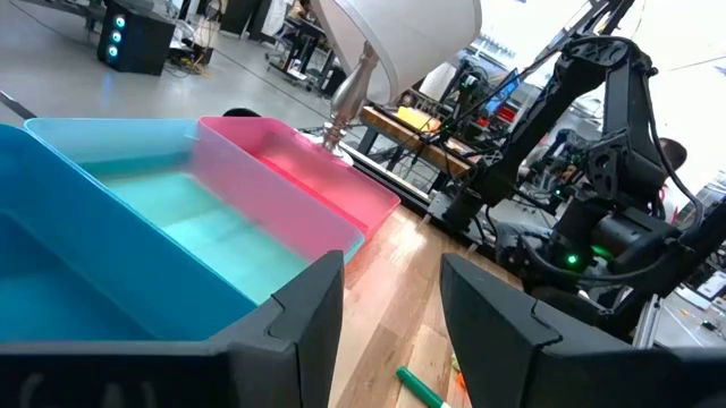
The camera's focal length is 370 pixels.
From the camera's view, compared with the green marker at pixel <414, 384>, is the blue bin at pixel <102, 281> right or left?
left
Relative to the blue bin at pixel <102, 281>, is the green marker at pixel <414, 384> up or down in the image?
down
